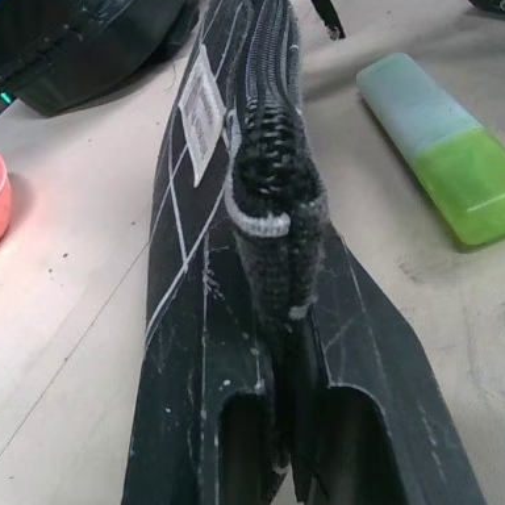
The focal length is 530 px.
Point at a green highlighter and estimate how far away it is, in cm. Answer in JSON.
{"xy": [484, 192], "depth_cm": 14.4}
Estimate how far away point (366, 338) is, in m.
0.06
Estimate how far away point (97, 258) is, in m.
0.26
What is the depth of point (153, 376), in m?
0.06
